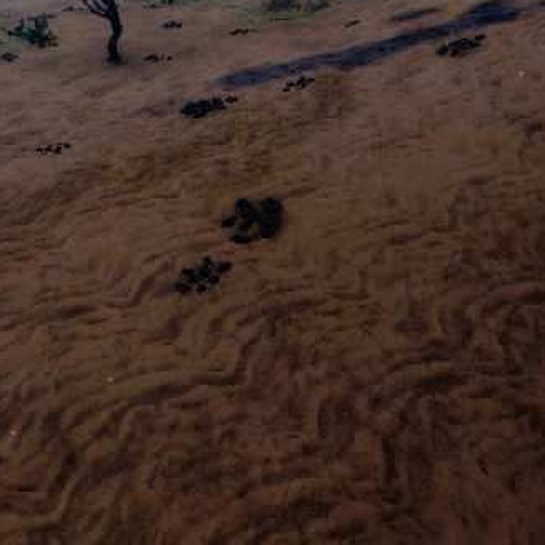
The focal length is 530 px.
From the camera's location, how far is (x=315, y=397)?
3.58 m

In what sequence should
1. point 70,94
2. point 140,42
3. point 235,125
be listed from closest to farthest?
1. point 235,125
2. point 70,94
3. point 140,42

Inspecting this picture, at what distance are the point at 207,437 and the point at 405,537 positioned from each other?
53.8 inches

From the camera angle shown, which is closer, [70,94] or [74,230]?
[74,230]

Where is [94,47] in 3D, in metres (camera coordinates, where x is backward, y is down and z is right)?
(-14.36, -5.45, -4.33)

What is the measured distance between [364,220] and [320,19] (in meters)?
11.2

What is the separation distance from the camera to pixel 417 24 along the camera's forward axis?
429 inches

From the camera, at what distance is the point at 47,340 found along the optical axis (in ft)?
14.4

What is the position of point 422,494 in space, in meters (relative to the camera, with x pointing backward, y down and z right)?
(-2.86, 1.27, 0.86)

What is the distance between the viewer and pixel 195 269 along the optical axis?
16.9 ft

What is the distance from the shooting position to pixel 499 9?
1000 centimetres

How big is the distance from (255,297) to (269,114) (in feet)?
14.5

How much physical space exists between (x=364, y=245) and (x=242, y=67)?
7.18 metres

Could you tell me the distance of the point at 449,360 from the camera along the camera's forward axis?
377 cm

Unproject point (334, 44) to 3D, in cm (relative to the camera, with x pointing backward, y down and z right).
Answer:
(-1140, -457, 131)

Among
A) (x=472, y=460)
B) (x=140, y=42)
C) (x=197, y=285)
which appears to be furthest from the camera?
(x=140, y=42)

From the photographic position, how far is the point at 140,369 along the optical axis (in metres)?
4.02

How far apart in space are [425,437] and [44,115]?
8.65 metres

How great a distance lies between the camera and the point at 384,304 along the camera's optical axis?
14.5 feet

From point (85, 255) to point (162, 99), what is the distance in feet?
17.2

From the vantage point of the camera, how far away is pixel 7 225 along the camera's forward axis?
613 centimetres

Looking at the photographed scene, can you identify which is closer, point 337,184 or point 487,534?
point 487,534

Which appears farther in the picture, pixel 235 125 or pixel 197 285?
pixel 235 125
